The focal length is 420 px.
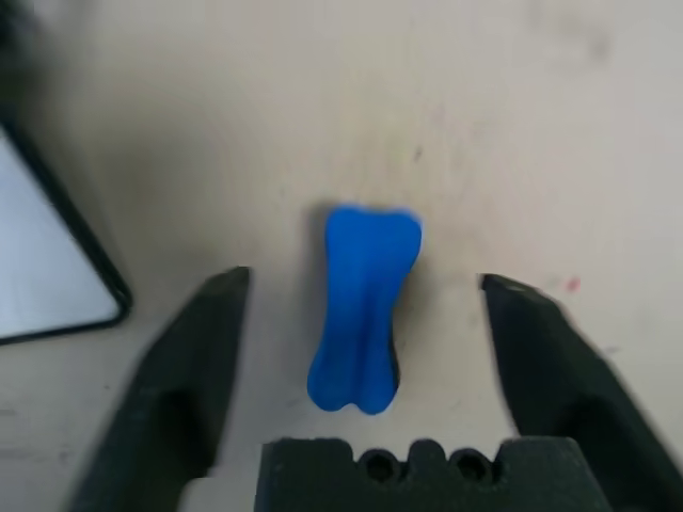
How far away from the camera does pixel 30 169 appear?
5.38 inches

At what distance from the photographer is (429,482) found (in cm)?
6.2

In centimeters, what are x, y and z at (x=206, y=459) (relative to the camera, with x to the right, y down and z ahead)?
(-2.7, 4.3, 8.7)

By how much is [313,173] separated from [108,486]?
0.344 ft

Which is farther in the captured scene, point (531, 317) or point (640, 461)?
point (531, 317)

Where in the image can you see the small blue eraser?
(362, 308)

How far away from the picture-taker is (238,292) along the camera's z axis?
111 millimetres

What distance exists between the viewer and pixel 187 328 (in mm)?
91

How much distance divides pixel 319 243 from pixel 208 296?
53 mm

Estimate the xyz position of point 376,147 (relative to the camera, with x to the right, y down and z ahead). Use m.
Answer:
(0.014, -0.036, 0.140)

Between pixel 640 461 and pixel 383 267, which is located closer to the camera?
pixel 640 461

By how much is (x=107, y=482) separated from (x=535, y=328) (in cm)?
8.9

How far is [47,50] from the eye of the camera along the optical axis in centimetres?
13.8

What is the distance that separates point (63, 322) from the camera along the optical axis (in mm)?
149

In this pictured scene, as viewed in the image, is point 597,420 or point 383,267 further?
point 383,267

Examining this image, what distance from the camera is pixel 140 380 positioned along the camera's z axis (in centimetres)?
7.8

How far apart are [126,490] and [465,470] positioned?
0.05 m

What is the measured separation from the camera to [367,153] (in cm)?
14.0
